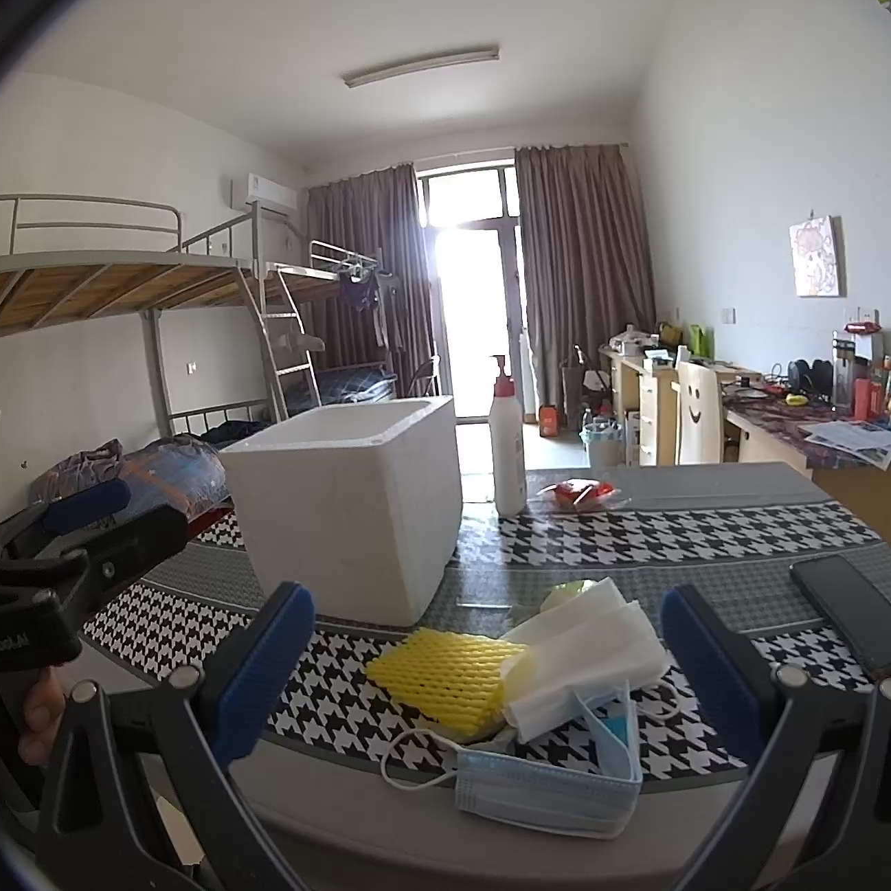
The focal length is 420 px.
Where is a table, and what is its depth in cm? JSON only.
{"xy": [692, 541], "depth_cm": 41.9}
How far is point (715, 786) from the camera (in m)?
0.16
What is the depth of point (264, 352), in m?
1.85
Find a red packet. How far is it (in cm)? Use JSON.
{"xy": [579, 494], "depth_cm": 52.1}
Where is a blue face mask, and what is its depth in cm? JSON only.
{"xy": [548, 775], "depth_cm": 15.8}
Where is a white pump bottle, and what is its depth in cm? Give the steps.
Location: (508, 445)
Opposite edges: (501, 355), (511, 516)
Size in the image = √((511 − 501)² + (516 − 355)²) = 161 px
True size ≈ 19.8 cm
Distance = focal length × true size / size in the image = 420 × 19.8 / 161 = 51.7 cm
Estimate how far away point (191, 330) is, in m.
2.37
